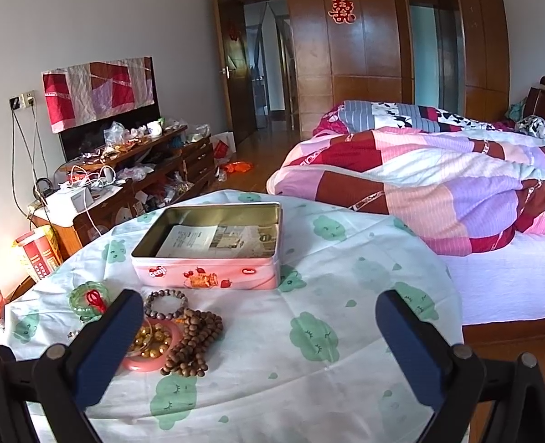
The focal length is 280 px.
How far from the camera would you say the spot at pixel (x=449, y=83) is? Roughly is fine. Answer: 268 cm
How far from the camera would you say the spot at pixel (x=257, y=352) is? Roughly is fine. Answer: 26 cm
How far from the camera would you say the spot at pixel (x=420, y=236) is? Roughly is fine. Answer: 57 cm
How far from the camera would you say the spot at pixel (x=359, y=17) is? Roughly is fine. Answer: 227 cm
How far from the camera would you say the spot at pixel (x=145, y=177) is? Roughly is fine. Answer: 150 cm
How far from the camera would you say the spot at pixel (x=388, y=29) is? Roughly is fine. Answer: 225 cm
